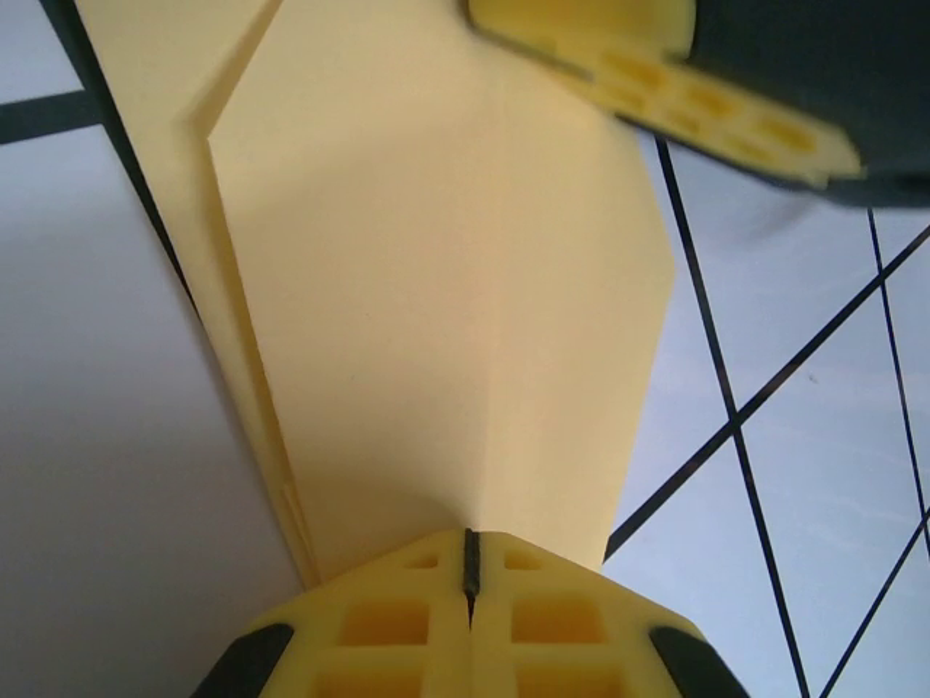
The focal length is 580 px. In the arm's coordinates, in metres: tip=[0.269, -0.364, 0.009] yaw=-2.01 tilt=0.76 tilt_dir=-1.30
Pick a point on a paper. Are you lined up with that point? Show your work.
Paper: at (436, 291)
Where the gripper would land if lowered vertically: (463, 558)
Gap right in the image ≈ -0.007 m
Gap up in the image ≈ 0.044 m
Image right, in the arm's axes = (cos(yaw), sin(yaw)) = (cos(-2.01), sin(-2.01)) = (-0.425, -0.905)
Image up, in the arm's axes = (-sin(yaw), cos(yaw)) = (0.905, -0.425)
Move = gap right × image right + gap up × image up = -0.007 × (-0.425, -0.905) + 0.044 × (0.905, -0.425) = (0.043, -0.012) m
Goal = tip + move = (0.269, -0.364) + (0.043, -0.012) = (0.312, -0.376) m
Distance to move = √(0.043² + (-0.012)²) = 0.045 m
Lined up (within 0.02 m)? 0.045 ≥ 0.02, so no
